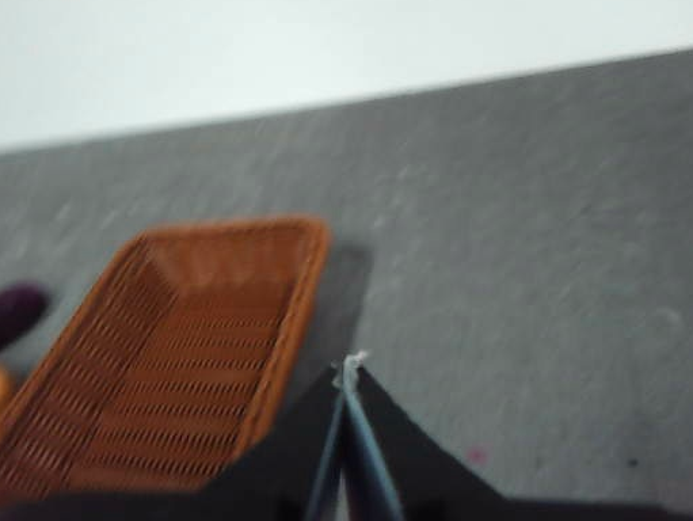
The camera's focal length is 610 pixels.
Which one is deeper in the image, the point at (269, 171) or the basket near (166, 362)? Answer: point at (269, 171)
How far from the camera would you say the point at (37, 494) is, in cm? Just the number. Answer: 41.0
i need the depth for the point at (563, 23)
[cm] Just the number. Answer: 69.3
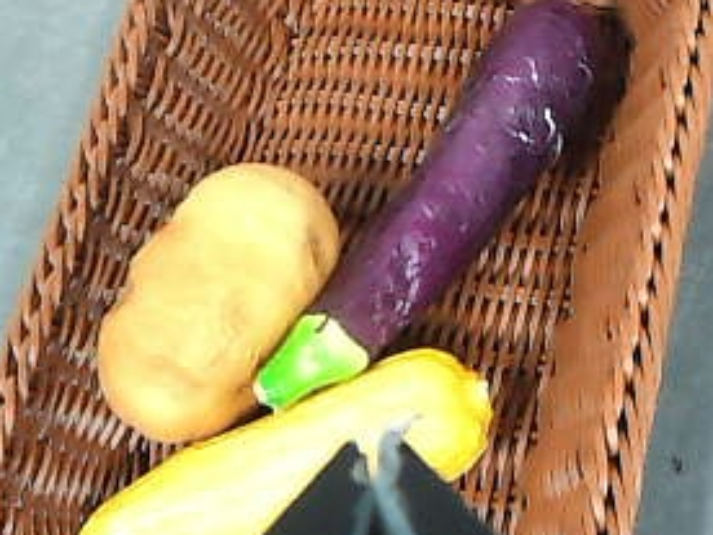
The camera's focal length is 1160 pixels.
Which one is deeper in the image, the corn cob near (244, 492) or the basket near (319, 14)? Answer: basket
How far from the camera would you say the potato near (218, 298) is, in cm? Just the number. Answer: 34.1
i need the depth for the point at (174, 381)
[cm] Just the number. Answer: 34.3
